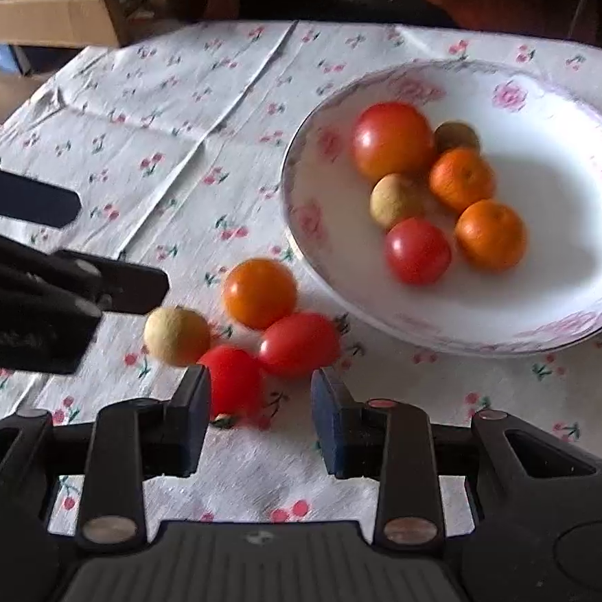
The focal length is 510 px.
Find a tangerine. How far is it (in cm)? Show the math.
Location: (259, 293)
Opposite edges: (225, 314), (291, 272)
Span in the image = sqrt((291 - 225)**2 + (314 - 272)**2) = 78 px
True span ~ 3.2 cm
Distance from the camera = focal length * true span / span in the image = 510 * 3.2 / 78 = 20.9 cm
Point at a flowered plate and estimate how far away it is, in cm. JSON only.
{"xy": [565, 326], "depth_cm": 17.3}
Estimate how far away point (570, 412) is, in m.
0.176
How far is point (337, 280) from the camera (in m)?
0.204
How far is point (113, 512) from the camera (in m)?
0.061
